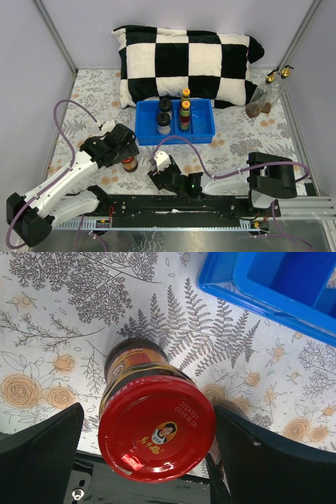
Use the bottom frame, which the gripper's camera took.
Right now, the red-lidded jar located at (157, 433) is 0.032 meters from the gripper tips.
